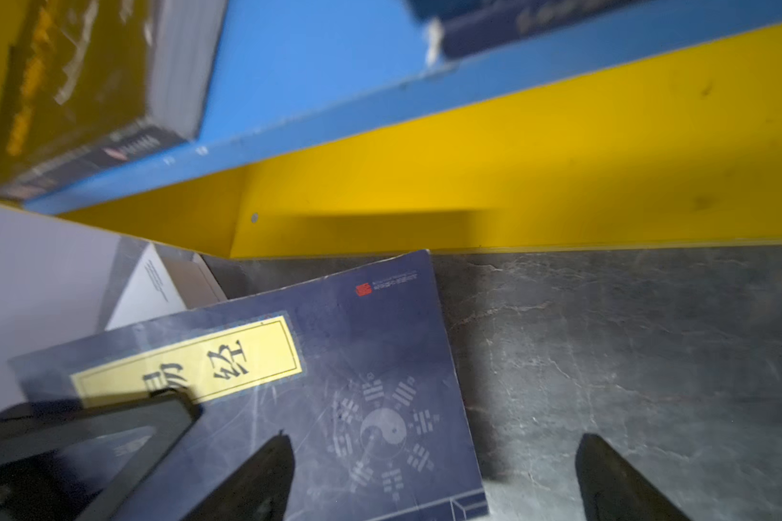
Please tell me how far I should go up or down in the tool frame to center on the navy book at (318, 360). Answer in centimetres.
down: 2.3
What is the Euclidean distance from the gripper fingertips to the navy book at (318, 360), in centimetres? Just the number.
8.8
